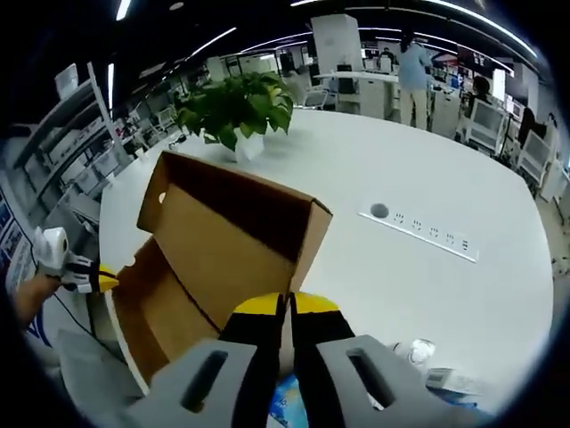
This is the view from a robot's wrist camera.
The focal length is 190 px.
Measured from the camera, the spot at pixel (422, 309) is 20 cm away.
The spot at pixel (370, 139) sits 58 cm from the camera.
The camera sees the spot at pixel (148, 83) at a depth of 374 cm.
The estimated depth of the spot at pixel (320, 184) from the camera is 45 cm.
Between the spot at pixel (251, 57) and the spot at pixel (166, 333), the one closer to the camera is the spot at pixel (166, 333).
